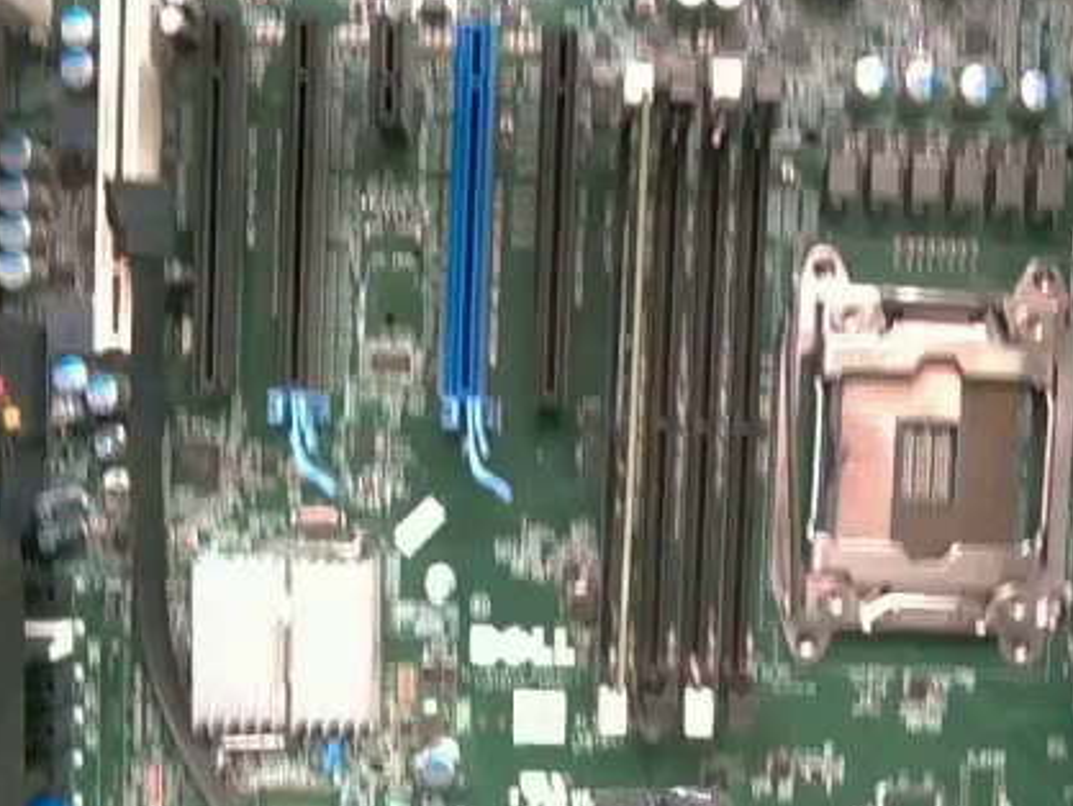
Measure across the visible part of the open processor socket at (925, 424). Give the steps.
Physical span ≈ 8.5 cm
Edge pixels: (918, 629), (931, 290)
Apparent span = √((931 - 918)² + (629 - 290)²) = 339 px
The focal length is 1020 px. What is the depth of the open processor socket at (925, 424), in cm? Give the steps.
Depth = focal length · physical span / apparent span = 1020 · 8.5 / 339 = 25.6 cm
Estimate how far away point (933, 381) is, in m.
0.25
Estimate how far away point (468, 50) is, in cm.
23.9
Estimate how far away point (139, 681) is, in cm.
25.3
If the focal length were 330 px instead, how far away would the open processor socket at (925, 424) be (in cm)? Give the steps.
Depth = focal length · physical span / apparent span = 330 · 8.5 / 339 = 8.3 cm
